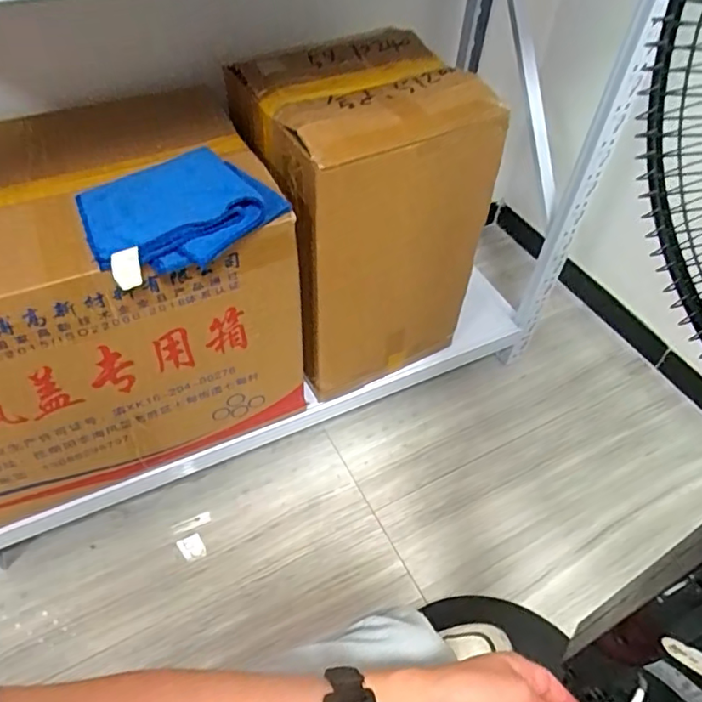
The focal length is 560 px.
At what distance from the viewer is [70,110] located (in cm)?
89.2

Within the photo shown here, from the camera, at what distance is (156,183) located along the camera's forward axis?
0.736 m

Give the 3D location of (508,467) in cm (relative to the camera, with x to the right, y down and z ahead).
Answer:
(33.1, 24.5, 118.1)

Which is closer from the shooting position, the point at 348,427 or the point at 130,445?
the point at 130,445

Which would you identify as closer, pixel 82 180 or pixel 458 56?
pixel 82 180

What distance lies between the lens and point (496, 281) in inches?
63.05

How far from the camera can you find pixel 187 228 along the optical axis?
65.9cm

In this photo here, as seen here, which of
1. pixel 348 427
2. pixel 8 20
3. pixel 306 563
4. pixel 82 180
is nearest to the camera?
pixel 8 20

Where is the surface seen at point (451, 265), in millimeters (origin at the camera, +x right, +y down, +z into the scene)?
(173, -146, 964)

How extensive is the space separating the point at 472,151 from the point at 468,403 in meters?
0.638

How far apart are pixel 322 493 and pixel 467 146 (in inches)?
27.53

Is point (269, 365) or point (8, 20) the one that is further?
point (269, 365)

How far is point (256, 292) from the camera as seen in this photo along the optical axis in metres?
0.780

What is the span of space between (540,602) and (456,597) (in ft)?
0.485

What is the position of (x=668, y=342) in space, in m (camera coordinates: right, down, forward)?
(0.748, -0.019, 1.325)

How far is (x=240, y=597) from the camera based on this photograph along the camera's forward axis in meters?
0.997

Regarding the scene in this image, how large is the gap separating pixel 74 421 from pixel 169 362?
6.22 inches

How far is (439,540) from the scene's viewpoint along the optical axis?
1079 millimetres

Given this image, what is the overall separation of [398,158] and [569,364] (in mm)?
848

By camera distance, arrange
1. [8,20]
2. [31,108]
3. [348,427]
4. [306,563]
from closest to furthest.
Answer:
[8,20]
[31,108]
[306,563]
[348,427]

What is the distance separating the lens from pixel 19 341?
66.4cm

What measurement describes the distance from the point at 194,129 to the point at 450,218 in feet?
1.724

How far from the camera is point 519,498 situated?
1.141 metres
